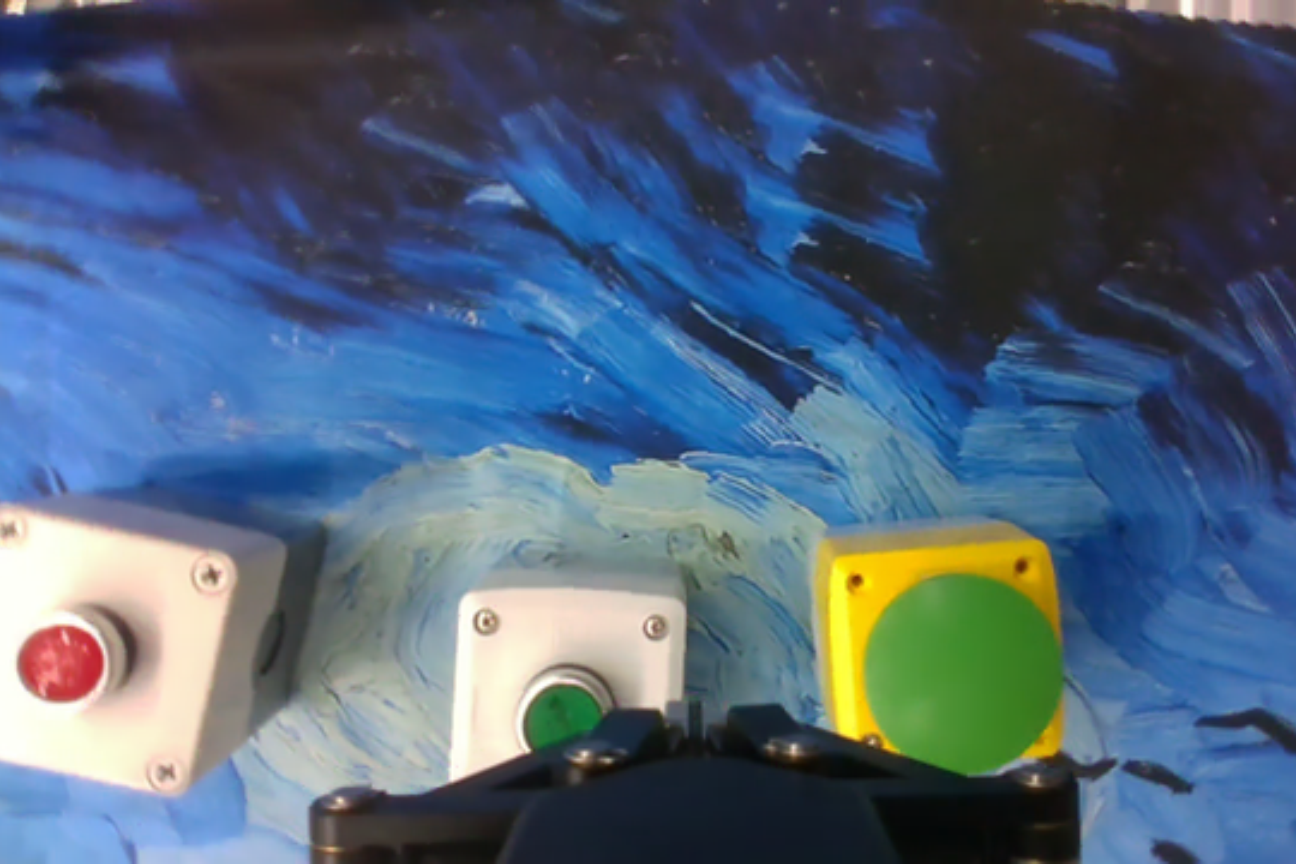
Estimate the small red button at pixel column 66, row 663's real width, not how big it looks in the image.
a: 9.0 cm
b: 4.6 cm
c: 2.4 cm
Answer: c
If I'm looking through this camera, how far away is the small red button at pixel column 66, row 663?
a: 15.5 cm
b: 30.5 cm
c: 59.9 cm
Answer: b
